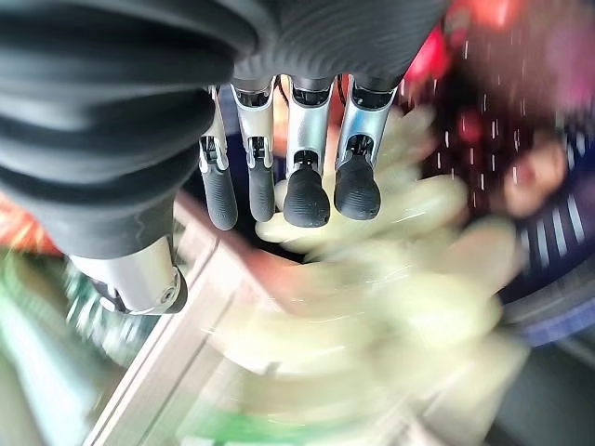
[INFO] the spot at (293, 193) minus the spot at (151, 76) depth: 7.8 centimetres
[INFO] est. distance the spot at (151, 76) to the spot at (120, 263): 4.5 centimetres
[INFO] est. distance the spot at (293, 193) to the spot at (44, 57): 9.3 centimetres
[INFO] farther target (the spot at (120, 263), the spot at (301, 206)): The spot at (301, 206)
